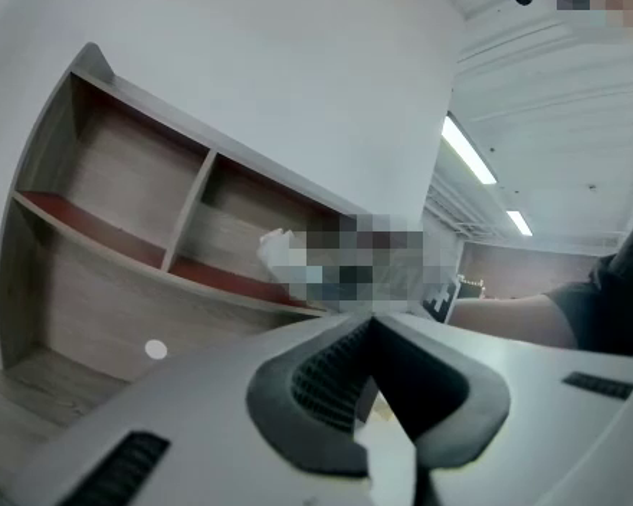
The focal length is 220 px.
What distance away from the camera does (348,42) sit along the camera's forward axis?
483 mm

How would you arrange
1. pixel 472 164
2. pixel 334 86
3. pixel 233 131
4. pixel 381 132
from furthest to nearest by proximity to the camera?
pixel 472 164 > pixel 381 132 > pixel 334 86 > pixel 233 131

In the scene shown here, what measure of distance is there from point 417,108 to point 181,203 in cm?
82.2

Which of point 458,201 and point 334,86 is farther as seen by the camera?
point 458,201

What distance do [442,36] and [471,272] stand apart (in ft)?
18.08

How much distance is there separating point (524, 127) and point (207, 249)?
2.69 m

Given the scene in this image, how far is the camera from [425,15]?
56.8cm

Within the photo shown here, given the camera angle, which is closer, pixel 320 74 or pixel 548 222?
pixel 320 74

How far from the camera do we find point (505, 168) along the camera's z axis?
6.688 ft

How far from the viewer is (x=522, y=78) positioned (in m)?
0.86

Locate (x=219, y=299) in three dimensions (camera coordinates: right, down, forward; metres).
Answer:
(-0.217, 0.107, 0.494)

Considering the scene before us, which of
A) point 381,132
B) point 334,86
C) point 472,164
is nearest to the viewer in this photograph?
point 334,86

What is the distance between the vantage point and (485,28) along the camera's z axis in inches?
27.07

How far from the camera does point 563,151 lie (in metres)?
1.21

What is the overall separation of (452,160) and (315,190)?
292.0cm

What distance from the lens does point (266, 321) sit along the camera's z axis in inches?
21.64

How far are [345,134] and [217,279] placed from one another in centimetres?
48.2

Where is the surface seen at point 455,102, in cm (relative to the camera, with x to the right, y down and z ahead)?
(132.3, -147.8, 151.6)

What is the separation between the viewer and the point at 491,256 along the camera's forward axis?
4318 mm

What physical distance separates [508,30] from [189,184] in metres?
2.02

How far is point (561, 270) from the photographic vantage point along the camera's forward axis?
9.319 ft

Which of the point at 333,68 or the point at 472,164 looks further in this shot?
the point at 472,164

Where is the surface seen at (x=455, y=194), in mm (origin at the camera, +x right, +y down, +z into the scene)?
(2563, -1037, 3383)
